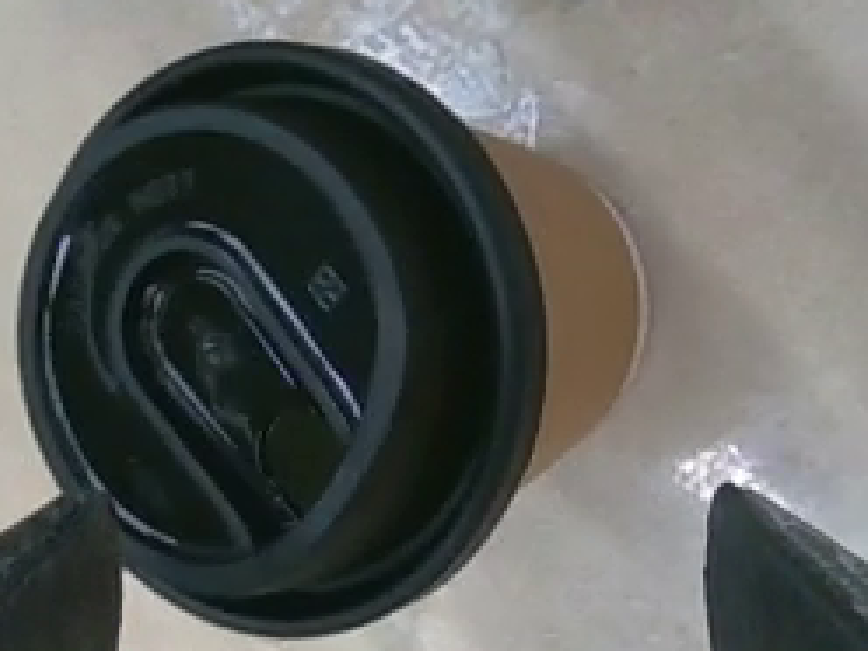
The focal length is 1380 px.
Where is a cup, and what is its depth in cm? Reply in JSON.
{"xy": [327, 316], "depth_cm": 18.5}
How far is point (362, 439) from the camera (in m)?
0.18
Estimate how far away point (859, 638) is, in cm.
9.9
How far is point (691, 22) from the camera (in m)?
0.26
